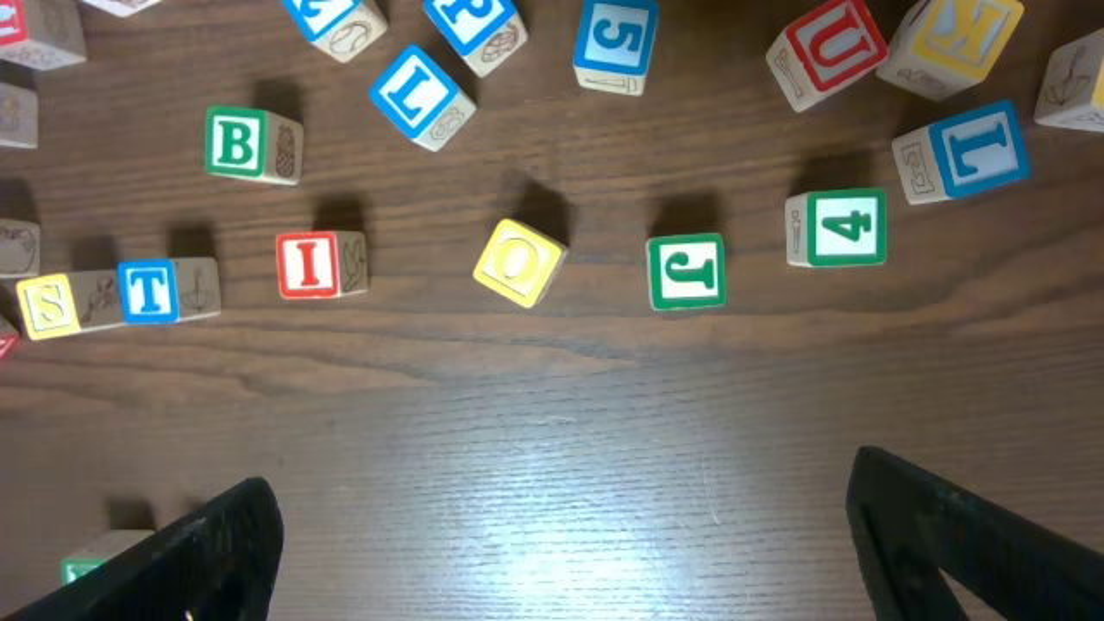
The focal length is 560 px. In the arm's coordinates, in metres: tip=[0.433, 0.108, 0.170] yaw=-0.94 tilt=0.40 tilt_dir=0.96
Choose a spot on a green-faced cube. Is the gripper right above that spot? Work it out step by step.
Green-faced cube: at (837, 225)
Going straight down, the gripper lands at: (598, 362)
Offset right in the picture ~ 0.095 m
Offset up in the picture ~ 0.062 m
Picture right, in the arm's axes = (cos(yaw), sin(yaw)) = (cos(-0.94), sin(-0.94)) = (0.590, -0.808)
Picture up, in the arm's axes = (-sin(yaw), cos(yaw)) = (0.808, 0.590)
Move = offset right * picture right + offset up * picture up = 0.095 * (0.590, -0.808) + 0.062 * (0.808, 0.590) = (0.106, -0.040) m
Target = tip + move = (0.433, 0.108) + (0.106, -0.040) = (0.539, 0.068) m
Distance to move = sqrt(0.106**2 + (-0.040)**2) = 0.113 m
Lined up (within 0.02 m)? 0.113 >= 0.02, so no
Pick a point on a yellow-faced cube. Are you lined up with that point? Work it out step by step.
Yellow-faced cube: at (523, 256)
Going straight down, the gripper lands at: (598, 362)
Offset right in the picture ~ -0.031 m
Offset up in the picture ~ 0.050 m
Picture right, in the arm's axes = (cos(yaw), sin(yaw)) = (cos(-0.94), sin(-0.94)) = (0.590, -0.808)
Picture up, in the arm's axes = (-sin(yaw), cos(yaw)) = (0.808, 0.590)
Move = offset right * picture right + offset up * picture up = -0.031 * (0.590, -0.808) + 0.050 * (0.808, 0.590) = (0.022, 0.055) m
Target = tip + move = (0.433, 0.108) + (0.022, 0.055) = (0.455, 0.163) m
Distance to move = sqrt(0.022**2 + 0.055**2) = 0.059 m
Lined up (within 0.02 m)? 0.059 >= 0.02, so no
